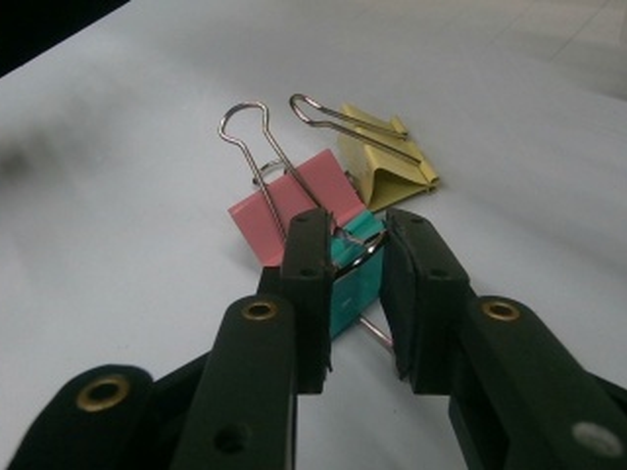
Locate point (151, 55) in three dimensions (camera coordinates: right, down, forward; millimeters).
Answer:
(-115, -128, 304)

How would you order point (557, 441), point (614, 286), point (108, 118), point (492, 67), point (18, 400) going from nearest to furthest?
point (557, 441)
point (614, 286)
point (18, 400)
point (492, 67)
point (108, 118)

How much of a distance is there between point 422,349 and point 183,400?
0.041 metres

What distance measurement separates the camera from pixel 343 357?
124 mm

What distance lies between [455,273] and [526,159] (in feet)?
0.318

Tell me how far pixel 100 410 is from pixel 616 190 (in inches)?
5.84

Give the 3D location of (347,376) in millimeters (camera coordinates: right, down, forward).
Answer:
(10, 40, 120)

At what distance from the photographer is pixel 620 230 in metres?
0.122

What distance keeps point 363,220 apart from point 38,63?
35.7 centimetres

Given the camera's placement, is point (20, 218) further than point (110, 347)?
Yes

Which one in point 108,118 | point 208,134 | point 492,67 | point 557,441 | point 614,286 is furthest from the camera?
point 108,118

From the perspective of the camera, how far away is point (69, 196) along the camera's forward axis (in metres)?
0.222

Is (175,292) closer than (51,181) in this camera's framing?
Yes

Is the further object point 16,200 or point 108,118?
point 108,118

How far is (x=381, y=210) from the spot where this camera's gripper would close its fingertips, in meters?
0.046

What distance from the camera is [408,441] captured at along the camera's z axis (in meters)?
0.106

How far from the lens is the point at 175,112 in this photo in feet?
0.807

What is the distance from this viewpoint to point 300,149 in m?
0.191

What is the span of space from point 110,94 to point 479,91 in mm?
233

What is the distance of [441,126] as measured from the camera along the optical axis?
0.172 metres

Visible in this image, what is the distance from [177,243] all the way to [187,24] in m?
0.219

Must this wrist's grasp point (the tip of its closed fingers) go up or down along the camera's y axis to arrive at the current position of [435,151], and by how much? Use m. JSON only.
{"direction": "up", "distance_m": 0.041}

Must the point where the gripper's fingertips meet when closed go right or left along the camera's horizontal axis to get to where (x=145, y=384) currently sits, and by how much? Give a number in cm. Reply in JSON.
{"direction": "left", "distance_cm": 3.4}

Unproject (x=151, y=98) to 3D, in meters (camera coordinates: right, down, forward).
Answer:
(-0.100, -0.084, 0.264)

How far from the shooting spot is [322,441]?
0.367 feet

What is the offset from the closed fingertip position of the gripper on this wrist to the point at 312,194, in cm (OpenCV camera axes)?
(-1.1, -2.2, 3.5)

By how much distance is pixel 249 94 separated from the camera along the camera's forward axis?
0.233 metres
